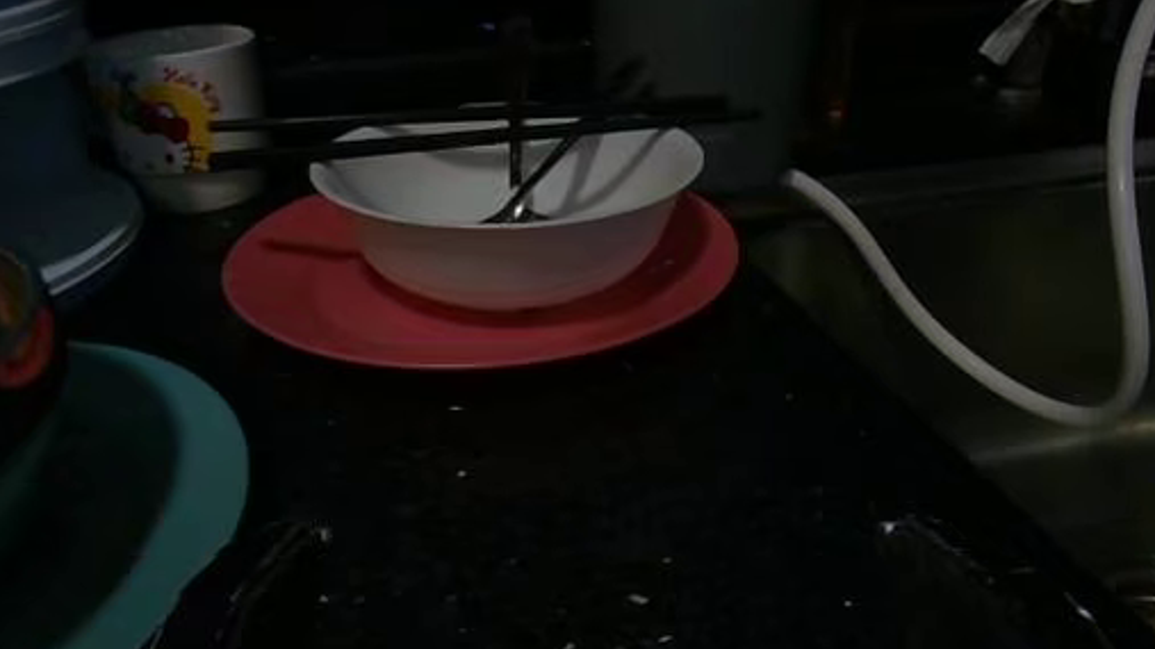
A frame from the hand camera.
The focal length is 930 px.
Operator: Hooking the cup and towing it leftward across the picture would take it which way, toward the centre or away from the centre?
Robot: away from the centre
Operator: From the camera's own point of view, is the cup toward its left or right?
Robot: left
